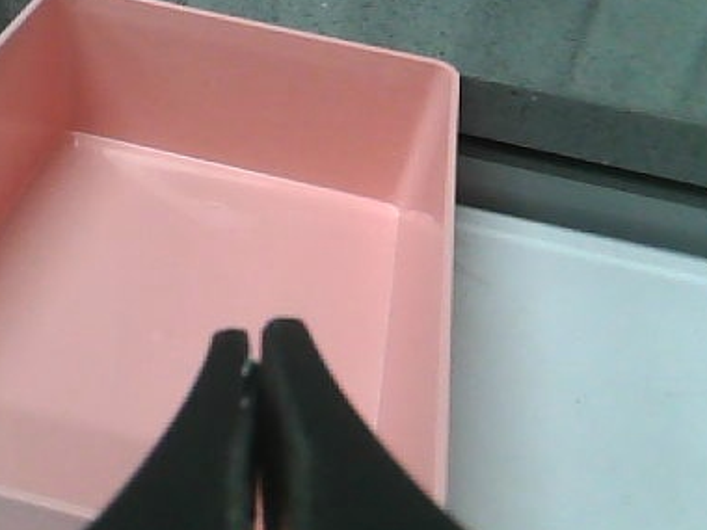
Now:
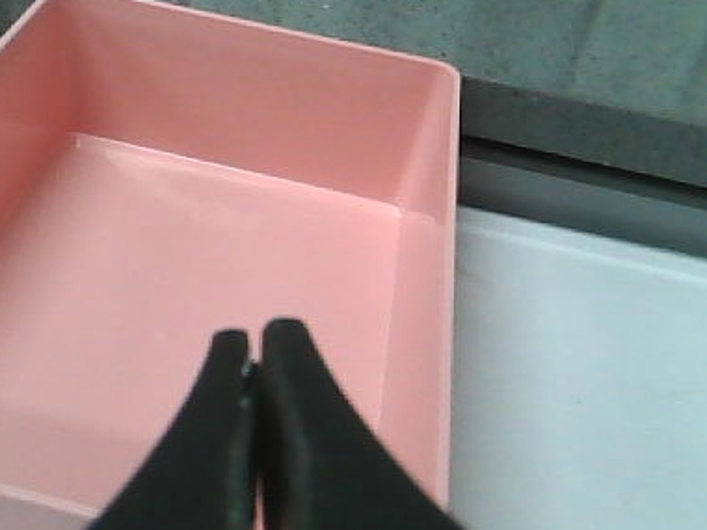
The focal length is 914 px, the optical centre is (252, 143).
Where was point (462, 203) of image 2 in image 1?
[461, 202]
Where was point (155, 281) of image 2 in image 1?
[153, 281]
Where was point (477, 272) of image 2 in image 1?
[476, 272]
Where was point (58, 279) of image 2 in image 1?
[56, 279]
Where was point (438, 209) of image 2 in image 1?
[436, 208]
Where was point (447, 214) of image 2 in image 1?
[445, 214]
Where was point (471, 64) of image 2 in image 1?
[470, 63]
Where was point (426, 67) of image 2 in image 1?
[425, 66]
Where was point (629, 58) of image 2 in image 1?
[629, 57]
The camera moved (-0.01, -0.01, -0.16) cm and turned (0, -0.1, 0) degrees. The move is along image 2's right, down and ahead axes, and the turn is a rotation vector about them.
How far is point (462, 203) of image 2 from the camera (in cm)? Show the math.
Match in image 1: (461, 202)
Lens distortion: small
Without the rotation = (461, 202) rotated by (0, 0.1, 0) degrees = (463, 202)
Disparity in x = 463 − 462 = 1 px, too small to triangulate
Estimated depth ≈ 58.7 cm
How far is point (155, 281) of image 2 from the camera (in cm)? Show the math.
Match in image 1: (153, 281)
Lens distortion: small
Without the rotation = (153, 281) rotated by (0, 0.1, 0) degrees = (155, 281)
Disparity in x = 155 − 155 = 0 px, too small to triangulate
Estimated depth ≈ 48.4 cm
